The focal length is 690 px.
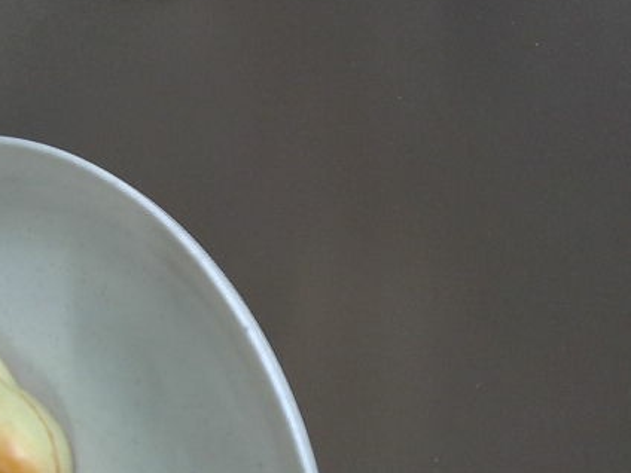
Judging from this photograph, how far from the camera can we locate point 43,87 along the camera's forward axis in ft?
1.314

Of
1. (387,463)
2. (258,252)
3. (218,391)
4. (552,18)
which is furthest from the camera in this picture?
(258,252)

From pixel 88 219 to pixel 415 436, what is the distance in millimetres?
197

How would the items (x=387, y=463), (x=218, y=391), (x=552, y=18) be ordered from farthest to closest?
(x=387, y=463) > (x=552, y=18) > (x=218, y=391)

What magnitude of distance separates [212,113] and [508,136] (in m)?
0.150

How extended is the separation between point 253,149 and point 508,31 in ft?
0.436

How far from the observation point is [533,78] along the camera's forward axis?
11.94 inches

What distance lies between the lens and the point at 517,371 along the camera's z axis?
30.4 cm

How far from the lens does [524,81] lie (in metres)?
0.304

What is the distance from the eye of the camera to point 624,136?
29.1 cm

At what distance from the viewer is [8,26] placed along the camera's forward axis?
41.2 centimetres

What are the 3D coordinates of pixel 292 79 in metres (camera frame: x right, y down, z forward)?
(-0.012, -0.079, 0.343)

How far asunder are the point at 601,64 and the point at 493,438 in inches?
6.49

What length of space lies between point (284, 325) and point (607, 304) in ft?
0.471

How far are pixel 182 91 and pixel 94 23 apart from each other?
0.251ft

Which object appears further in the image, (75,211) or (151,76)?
(151,76)

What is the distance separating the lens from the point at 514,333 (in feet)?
1.000

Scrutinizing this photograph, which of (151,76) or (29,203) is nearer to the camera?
(29,203)

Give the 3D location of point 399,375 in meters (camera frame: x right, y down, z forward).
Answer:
(0.038, 0.063, 0.322)

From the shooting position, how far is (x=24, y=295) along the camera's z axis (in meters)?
0.191

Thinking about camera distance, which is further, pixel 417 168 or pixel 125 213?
pixel 417 168

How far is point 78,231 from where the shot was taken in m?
0.183

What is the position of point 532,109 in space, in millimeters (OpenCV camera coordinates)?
(94, -55, 303)
